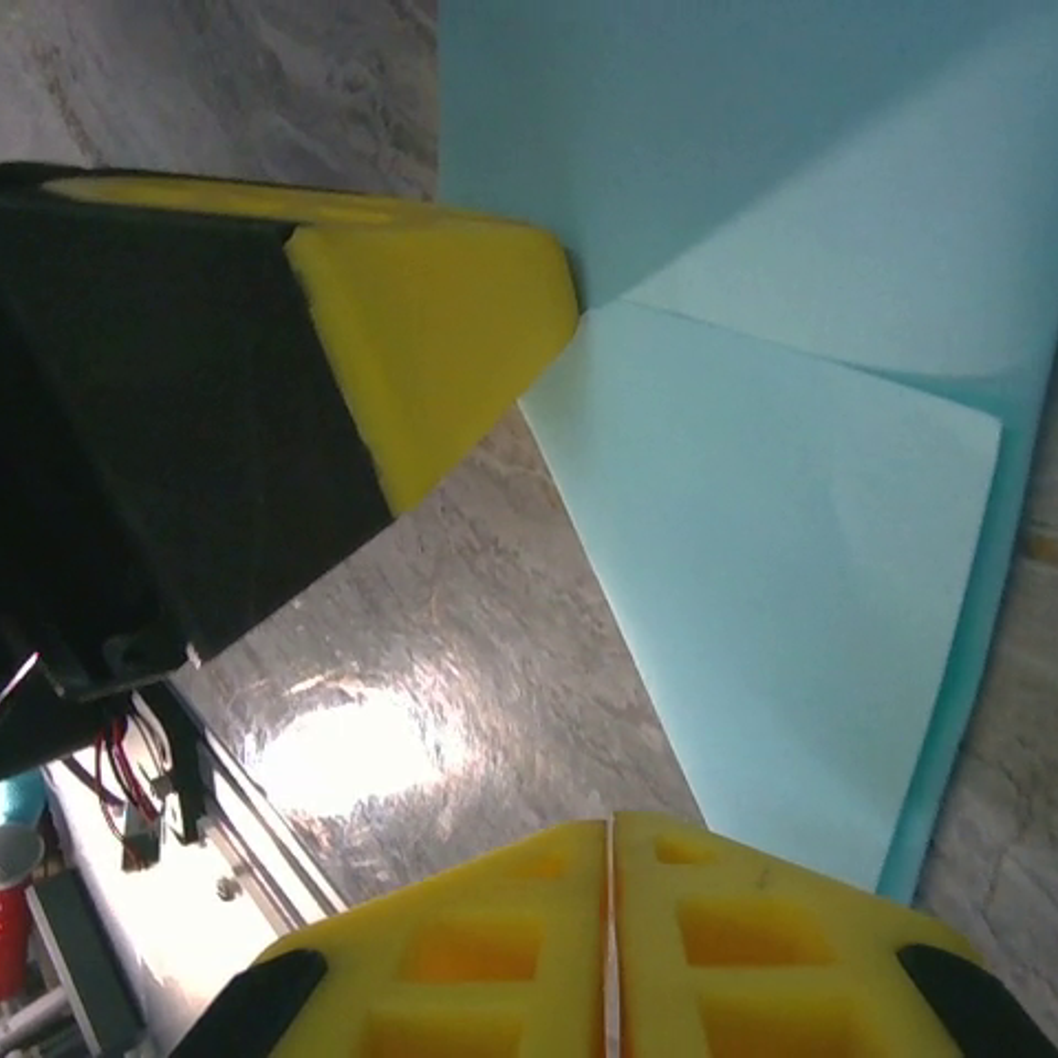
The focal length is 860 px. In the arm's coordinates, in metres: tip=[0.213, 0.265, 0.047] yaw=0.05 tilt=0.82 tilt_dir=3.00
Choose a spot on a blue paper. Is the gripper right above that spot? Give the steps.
Blue paper: pixel (847, 181)
Spot straight below the gripper: (794, 738)
Error right in the image ≈ 0.004 m
Error up in the image ≈ 0.069 m
Image right, in the arm's axes = (cos(yaw), sin(yaw)) = (cos(0.05), sin(0.05)) = (0.999, 0.050)
Image up, in the arm's axes = (-sin(yaw), cos(yaw)) = (-0.050, 0.999)
Move = error right × image right + error up × image up = 0.004 × (0.999, 0.050) + 0.069 × (-0.050, 0.999) = (0.001, 0.069) m
New position = tip + move = (0.213, 0.265) + (0.001, 0.069) = (0.214, 0.334) m
Length of the move = √(0.001² + 0.069²) = 0.069 m
Lined up (within 0.02 m)? 0.069 ≥ 0.02, so no
